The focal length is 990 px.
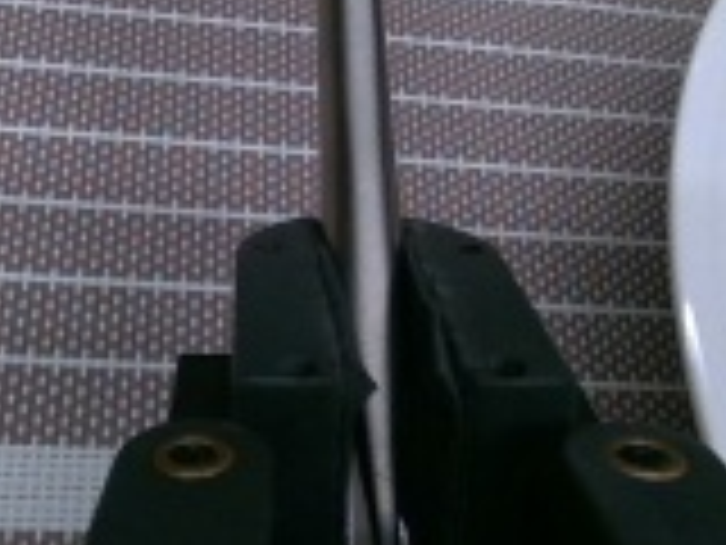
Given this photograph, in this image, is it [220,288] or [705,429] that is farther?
[220,288]

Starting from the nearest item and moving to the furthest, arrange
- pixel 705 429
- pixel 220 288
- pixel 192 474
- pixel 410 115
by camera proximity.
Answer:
pixel 192 474 < pixel 705 429 < pixel 220 288 < pixel 410 115

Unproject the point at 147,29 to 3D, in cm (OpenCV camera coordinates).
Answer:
(-3.7, -4.1, 16.4)

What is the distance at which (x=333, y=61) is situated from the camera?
0.107m

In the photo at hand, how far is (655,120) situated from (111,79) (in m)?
0.096

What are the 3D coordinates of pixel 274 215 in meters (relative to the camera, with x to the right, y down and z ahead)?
(-0.014, -0.009, 0.154)

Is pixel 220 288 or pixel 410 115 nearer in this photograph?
pixel 220 288

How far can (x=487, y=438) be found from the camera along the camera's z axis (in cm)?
7.9

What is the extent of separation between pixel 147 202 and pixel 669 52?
104 millimetres

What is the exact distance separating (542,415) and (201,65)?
0.104 meters

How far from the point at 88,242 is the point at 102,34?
40 millimetres

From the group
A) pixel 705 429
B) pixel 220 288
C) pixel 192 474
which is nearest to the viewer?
pixel 192 474

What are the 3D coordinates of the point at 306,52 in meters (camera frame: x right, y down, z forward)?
(-0.010, -0.038, 0.170)

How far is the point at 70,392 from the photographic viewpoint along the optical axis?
133mm

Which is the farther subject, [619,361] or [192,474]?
[619,361]

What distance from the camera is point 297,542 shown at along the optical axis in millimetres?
80

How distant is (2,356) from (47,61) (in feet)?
0.169

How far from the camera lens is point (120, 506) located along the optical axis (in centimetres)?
6.6

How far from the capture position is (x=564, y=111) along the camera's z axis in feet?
0.581

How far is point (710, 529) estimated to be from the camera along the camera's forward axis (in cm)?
6.7

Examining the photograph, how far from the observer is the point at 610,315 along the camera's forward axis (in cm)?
15.9

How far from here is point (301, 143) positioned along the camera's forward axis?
0.527ft
